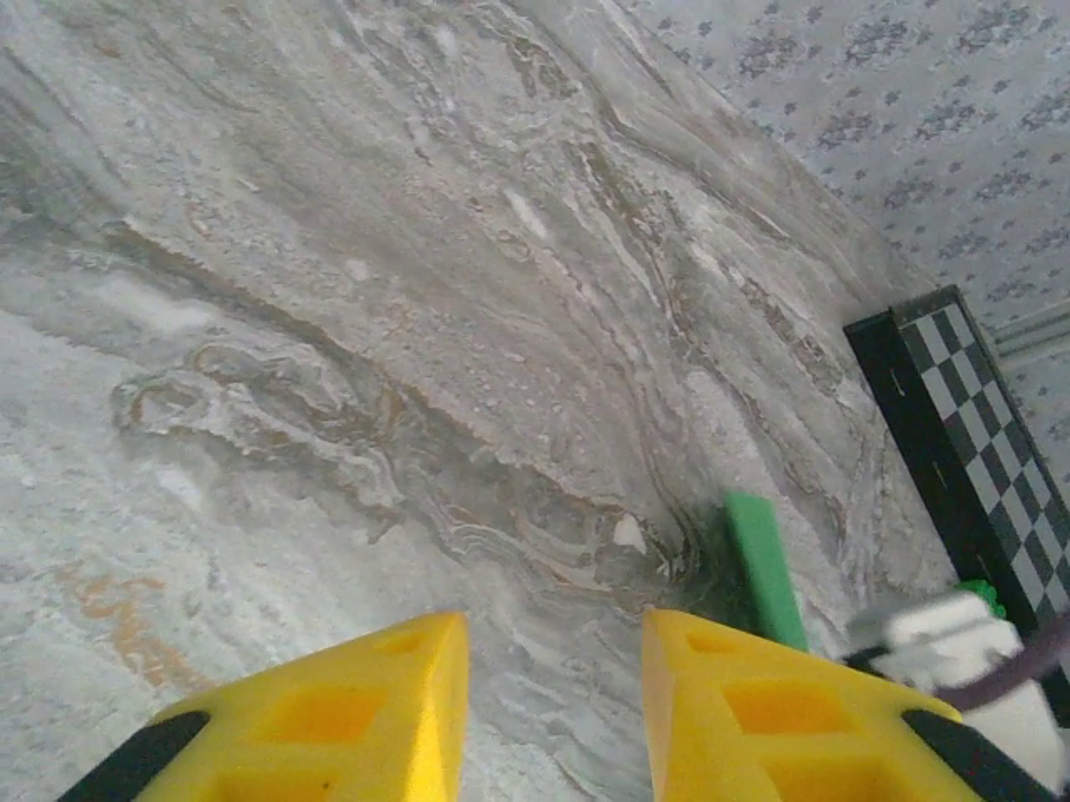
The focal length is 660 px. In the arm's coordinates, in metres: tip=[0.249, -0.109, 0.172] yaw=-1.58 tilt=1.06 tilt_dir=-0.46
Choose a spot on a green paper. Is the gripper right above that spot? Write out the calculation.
Green paper: at (766, 568)
Where the gripper would land: (246, 689)
Offset right in the image: about 0.249 m
Offset up in the image: about 0.066 m
Image right, in the arm's axes = (cos(yaw), sin(yaw)) = (cos(-1.58), sin(-1.58)) = (-0.009, -1.000)
Image up, in the arm's axes = (-sin(yaw), cos(yaw)) = (1.000, -0.009)
Move = offset right * image right + offset up * image up = 0.249 * (-0.009, -1.000) + 0.066 * (1.000, -0.009) = (0.064, -0.250) m
Target = tip + move = (0.249, -0.109) + (0.064, -0.250) = (0.313, -0.359) m
Distance to move = sqrt(0.064^2 + (-0.250)^2) = 0.258 m
Lined up (within 0.02 m)? 0.258 >= 0.02, so no
